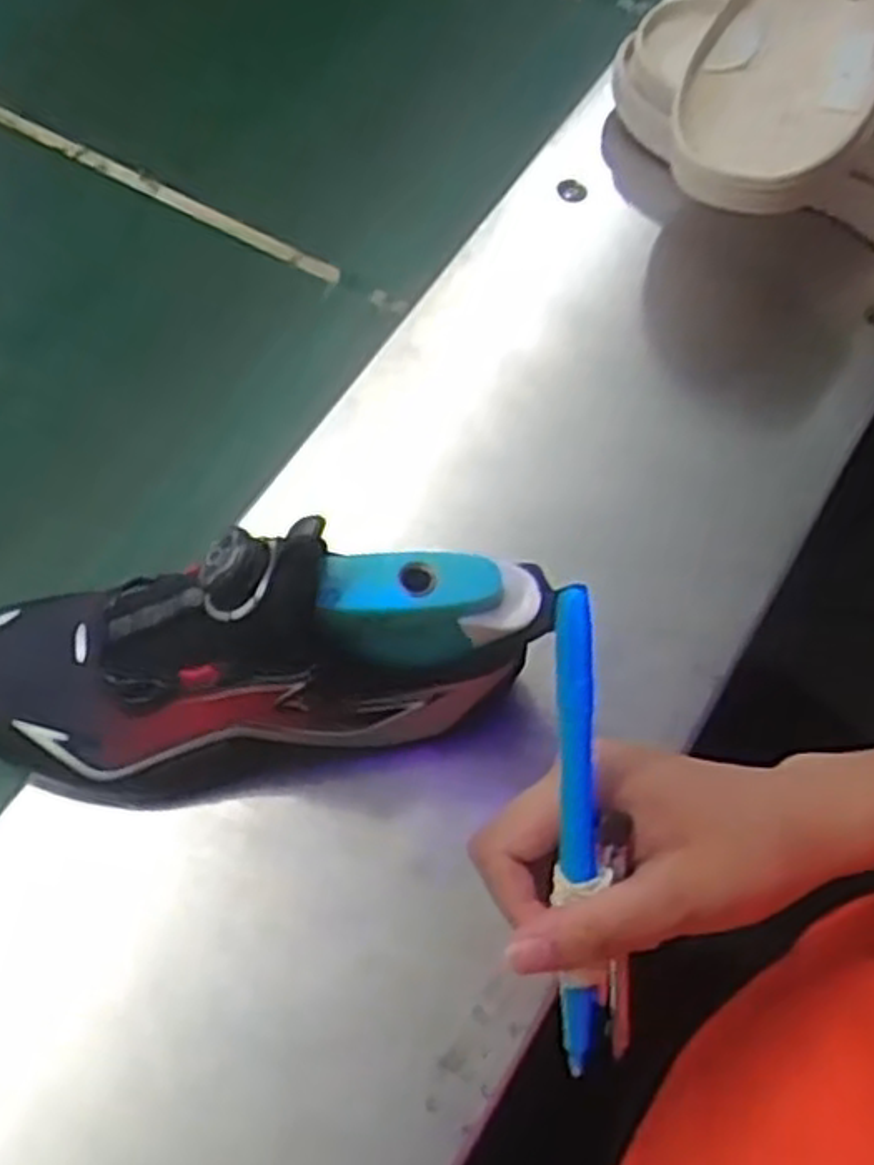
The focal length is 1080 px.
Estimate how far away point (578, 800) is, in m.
0.33
